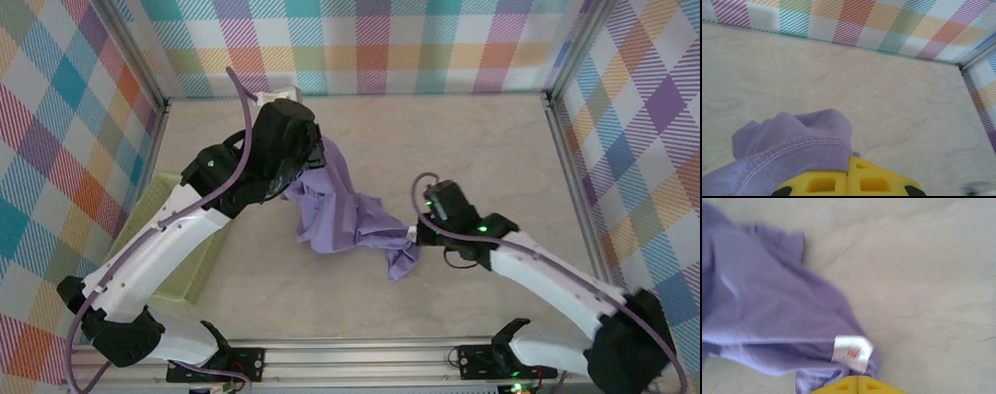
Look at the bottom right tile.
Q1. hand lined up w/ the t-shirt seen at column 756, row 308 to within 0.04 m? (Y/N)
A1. N.

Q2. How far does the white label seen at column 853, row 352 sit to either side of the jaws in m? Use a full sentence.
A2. With respect to the gripper tips, the lateral displacement of the white label seen at column 853, row 352 is 0.003 m left.

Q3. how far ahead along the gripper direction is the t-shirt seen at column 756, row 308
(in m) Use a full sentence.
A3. Along where the gripper points, the separation between its tips and the t-shirt seen at column 756, row 308 is 0.082 m.

